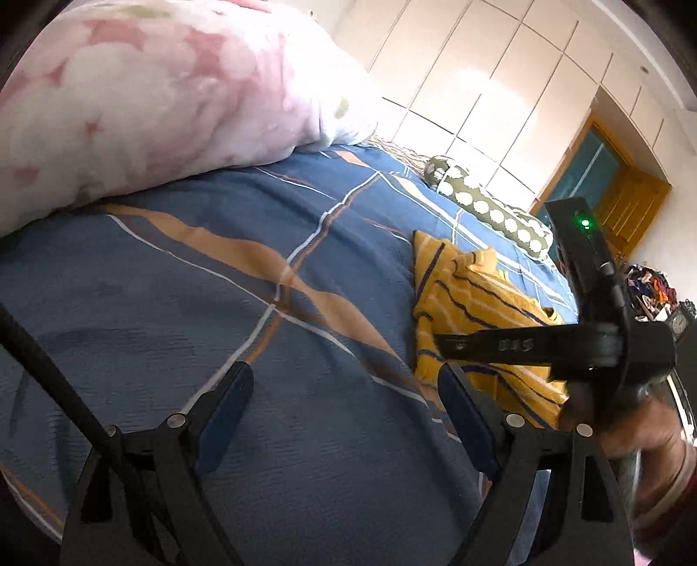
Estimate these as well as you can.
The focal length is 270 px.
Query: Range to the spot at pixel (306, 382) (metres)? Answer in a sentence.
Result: The spot at pixel (306, 382) is at a depth of 0.135 m.
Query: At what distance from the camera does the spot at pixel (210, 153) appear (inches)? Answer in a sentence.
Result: Relative to the camera, the spot at pixel (210, 153) sits at a depth of 8.2 in.
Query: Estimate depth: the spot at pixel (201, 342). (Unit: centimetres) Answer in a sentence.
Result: The spot at pixel (201, 342) lies at roughly 12.3 cm from the camera.
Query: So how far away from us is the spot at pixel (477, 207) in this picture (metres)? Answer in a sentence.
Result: From where the picture was taken, the spot at pixel (477, 207) is about 0.598 m away.
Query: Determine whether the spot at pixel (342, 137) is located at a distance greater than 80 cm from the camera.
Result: no
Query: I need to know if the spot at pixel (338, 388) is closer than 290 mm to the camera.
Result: yes
